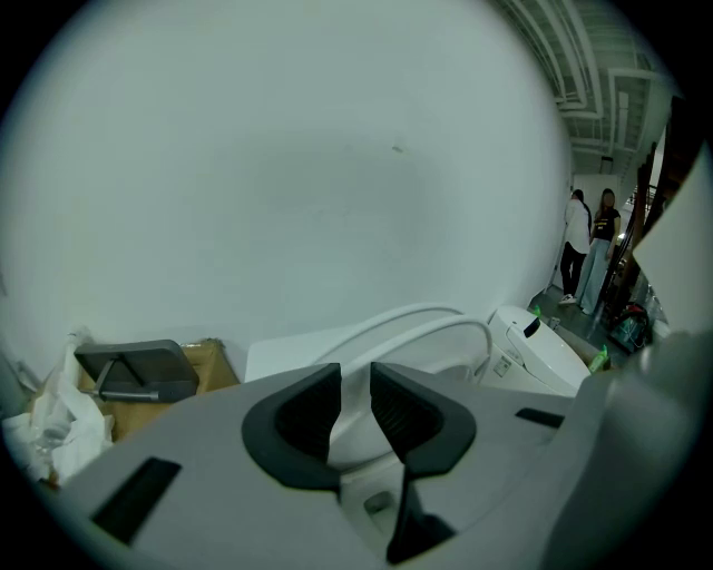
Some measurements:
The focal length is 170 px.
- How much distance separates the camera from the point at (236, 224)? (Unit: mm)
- ~246mm.
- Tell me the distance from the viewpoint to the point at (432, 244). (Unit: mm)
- ~414mm.
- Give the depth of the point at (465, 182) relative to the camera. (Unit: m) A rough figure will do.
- ~0.38m.
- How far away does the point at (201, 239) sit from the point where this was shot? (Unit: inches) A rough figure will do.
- ~9in.
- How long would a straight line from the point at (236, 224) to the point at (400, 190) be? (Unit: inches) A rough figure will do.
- ~13in.
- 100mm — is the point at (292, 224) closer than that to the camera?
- No.
